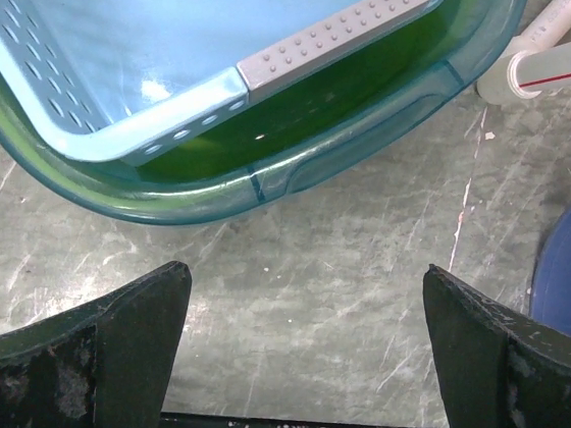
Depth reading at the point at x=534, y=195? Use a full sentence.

The distance between the camera and the point at x=534, y=195 comes out to 358 millimeters.

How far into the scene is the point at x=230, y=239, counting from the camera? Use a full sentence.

The picture puts the point at x=230, y=239 at a depth of 324 millimeters.

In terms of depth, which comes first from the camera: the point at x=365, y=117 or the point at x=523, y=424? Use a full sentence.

Of the point at x=365, y=117 and the point at x=523, y=424, the shallower in depth is the point at x=523, y=424.

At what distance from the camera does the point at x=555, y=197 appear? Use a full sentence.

From where the picture was taken, the point at x=555, y=197 is about 362 millimeters away.

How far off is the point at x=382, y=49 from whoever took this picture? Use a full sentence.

The camera depth at the point at x=382, y=49 is 279 millimeters.

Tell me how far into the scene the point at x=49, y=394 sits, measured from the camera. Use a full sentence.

The point at x=49, y=394 lies at roughly 76 millimeters from the camera.

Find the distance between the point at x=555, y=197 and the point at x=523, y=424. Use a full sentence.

The Euclidean distance from the point at x=555, y=197 to the point at x=523, y=424 measures 353 millimeters.

